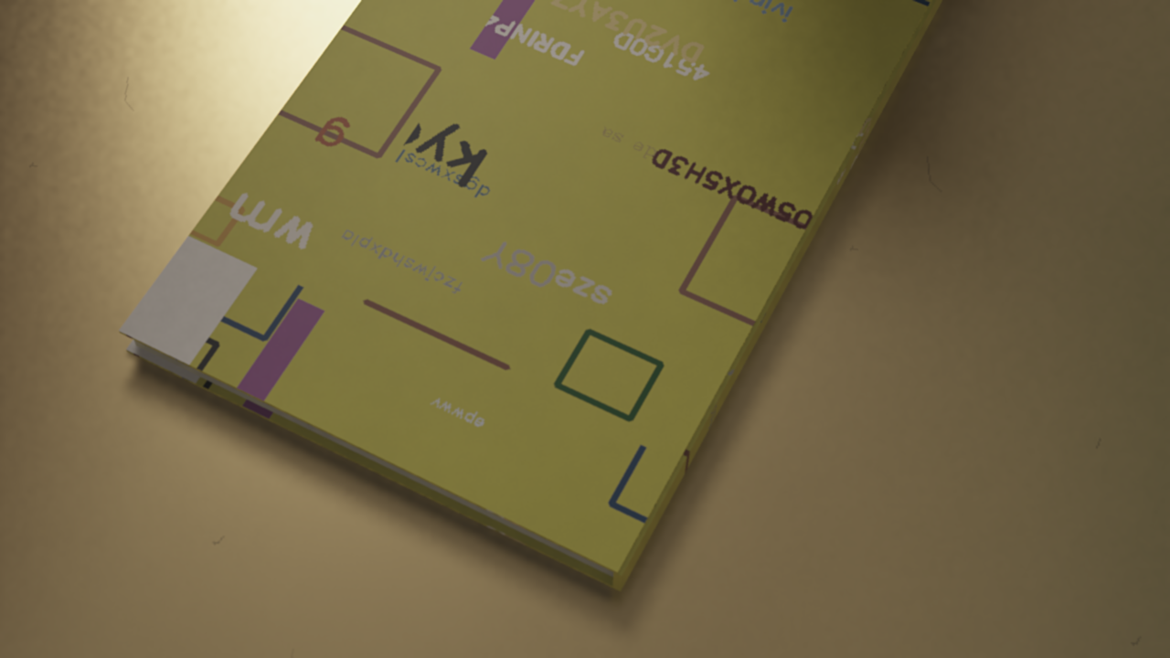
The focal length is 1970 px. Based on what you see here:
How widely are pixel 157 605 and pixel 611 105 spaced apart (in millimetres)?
165

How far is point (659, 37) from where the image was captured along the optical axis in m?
0.505

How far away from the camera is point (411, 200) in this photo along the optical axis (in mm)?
479

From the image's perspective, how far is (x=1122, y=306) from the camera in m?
0.479

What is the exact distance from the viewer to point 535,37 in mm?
504

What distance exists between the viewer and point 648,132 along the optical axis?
0.490m

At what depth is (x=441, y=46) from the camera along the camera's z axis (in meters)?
0.503

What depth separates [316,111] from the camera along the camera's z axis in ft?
1.614

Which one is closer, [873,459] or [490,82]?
[873,459]

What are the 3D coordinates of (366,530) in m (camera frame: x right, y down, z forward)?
(-0.050, 0.046, 0.447)

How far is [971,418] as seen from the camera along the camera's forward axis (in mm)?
463

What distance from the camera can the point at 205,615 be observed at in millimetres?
436

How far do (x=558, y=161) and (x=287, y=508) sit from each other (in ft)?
0.358

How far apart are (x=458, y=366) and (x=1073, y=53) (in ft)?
0.614

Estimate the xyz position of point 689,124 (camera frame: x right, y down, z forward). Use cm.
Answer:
(2.6, -5.1, 49.1)

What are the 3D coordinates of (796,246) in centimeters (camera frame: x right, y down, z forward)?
(5.1, -2.0, 47.4)

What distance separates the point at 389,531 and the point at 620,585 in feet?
0.178

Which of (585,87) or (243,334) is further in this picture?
(585,87)

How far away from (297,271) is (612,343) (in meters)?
0.077
